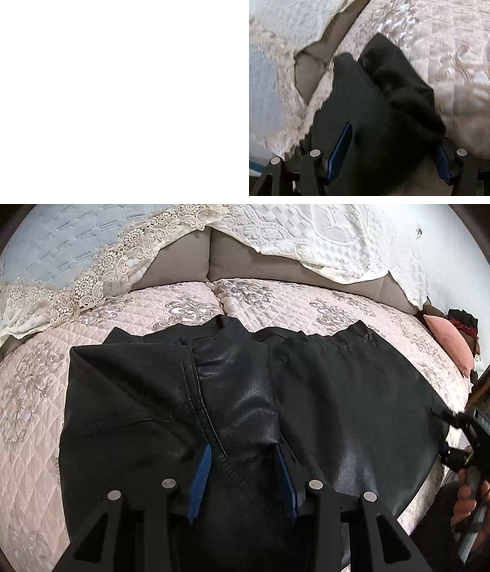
Next, the distance between point column 423, row 162 and point column 285, row 77. Give it in metres.
approx. 0.649 m
Give me the range from the camera to point column 285, row 77. Give it in metres.
approx. 0.581 m
Checking: how far is point column 484, row 95 from my camera right now in metres?
approx. 0.102 m
What's the as-the-crow-flies distance from point column 484, row 95 to point column 455, row 129 in metres?
approx. 0.043 m
What is the Euclidean distance between point column 452, row 161 and point column 289, row 133 in metres?
approx. 0.832 m
Report the depth value at point column 452, row 54. Give it in metres.
approx. 0.142 m
Next: point column 289, row 133 or point column 455, row 129, which is closer to the camera?
point column 455, row 129
